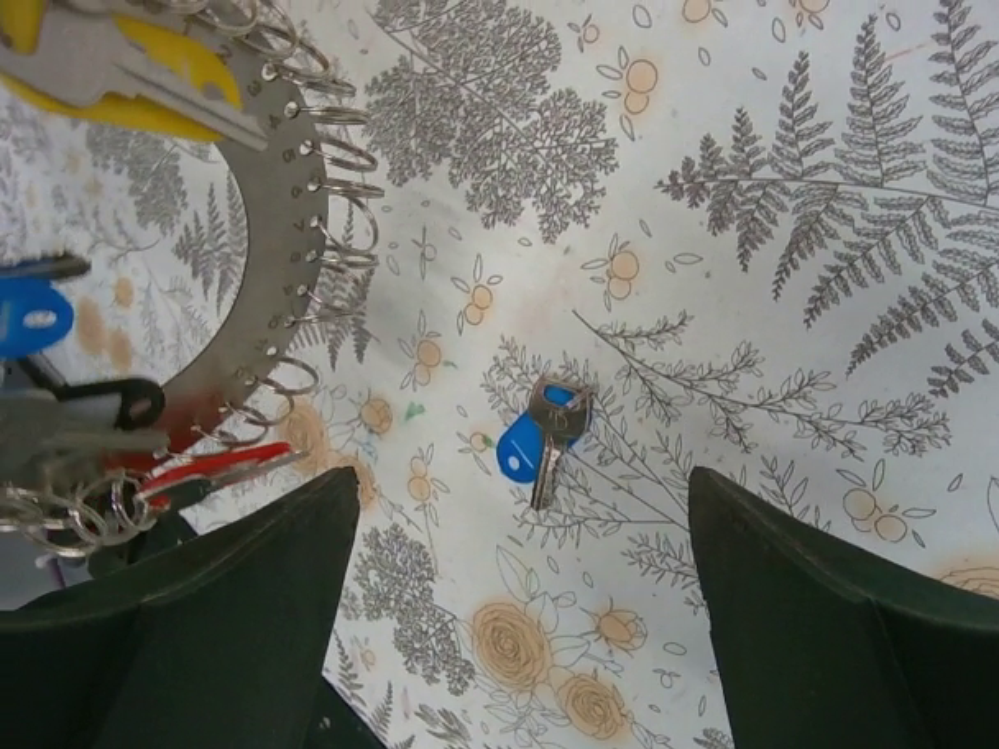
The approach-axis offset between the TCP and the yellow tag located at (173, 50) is 75 millimetres.
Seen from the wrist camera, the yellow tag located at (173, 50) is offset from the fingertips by 81 millimetres left.
